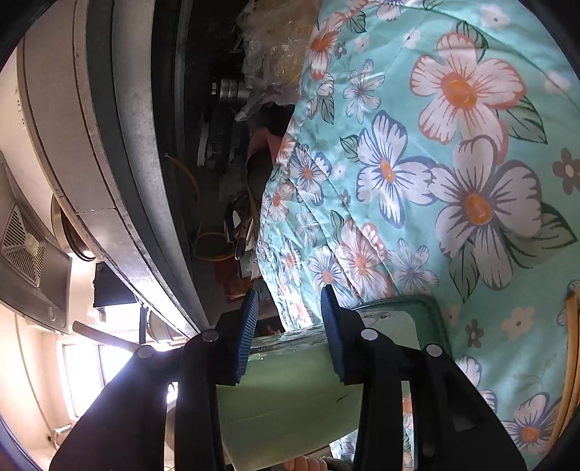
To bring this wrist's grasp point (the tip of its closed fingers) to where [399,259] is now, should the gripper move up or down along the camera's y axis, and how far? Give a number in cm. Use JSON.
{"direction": "up", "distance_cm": 2.3}

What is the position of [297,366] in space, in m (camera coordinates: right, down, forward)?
(0.004, 0.056, 0.087)

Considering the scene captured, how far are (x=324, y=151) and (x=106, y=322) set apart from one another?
165.0 centimetres

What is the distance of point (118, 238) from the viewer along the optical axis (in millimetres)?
223

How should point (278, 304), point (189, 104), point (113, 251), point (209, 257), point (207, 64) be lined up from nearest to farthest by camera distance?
point (113, 251)
point (278, 304)
point (207, 64)
point (189, 104)
point (209, 257)

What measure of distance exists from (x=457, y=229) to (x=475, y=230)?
1.2 centimetres

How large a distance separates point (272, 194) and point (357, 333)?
0.260m

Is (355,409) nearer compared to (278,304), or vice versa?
(355,409)

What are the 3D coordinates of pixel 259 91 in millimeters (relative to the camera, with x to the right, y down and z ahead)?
(-55, -291, 366)

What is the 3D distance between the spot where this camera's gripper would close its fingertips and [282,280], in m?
0.223

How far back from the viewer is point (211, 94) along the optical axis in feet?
1.714

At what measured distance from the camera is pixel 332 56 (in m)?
0.151

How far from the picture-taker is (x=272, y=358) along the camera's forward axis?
0.089 metres

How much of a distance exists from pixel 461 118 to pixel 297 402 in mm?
154

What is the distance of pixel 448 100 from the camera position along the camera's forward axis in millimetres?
75

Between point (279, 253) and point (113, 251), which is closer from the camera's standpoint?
point (113, 251)

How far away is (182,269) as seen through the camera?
42.9cm

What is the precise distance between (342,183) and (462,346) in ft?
0.518

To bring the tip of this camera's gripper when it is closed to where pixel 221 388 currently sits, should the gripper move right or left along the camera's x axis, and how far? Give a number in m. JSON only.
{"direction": "left", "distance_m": 0.029}

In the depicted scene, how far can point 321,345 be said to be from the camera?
9.4cm

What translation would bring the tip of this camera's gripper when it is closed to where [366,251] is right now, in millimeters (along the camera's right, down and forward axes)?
(64, -26, 45)

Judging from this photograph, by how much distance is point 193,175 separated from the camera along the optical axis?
29.36 inches

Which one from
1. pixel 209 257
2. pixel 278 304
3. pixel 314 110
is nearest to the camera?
pixel 314 110

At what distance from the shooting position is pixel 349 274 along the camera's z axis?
0.666 ft

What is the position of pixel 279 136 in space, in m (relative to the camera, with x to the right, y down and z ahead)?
(-0.017, -0.229, 0.458)

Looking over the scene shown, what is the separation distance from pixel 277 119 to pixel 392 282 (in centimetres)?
46.2
